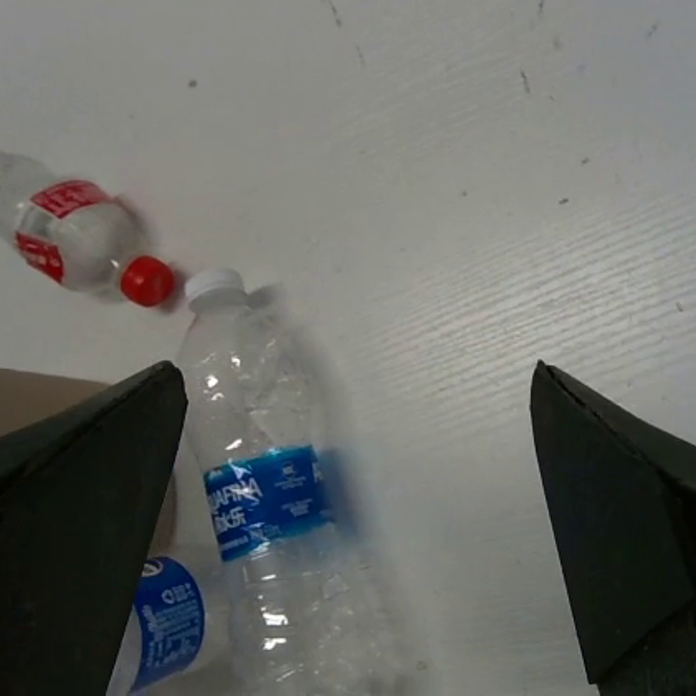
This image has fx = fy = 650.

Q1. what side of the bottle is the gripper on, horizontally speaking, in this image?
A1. right

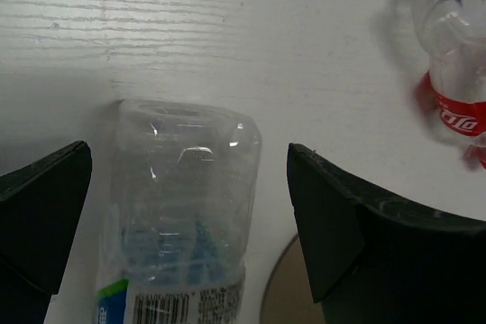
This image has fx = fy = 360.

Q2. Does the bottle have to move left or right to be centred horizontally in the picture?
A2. left

